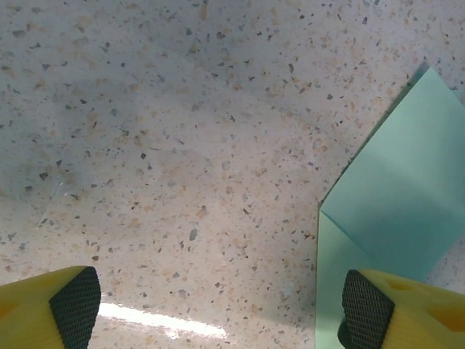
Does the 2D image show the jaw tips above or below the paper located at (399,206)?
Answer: Below
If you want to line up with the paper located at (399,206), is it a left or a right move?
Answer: Right
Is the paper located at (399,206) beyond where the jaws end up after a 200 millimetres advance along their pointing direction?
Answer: No
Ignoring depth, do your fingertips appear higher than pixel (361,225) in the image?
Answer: No
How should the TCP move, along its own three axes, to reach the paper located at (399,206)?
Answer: 104 millimetres to the right / 30 millimetres down / 86 millimetres forward
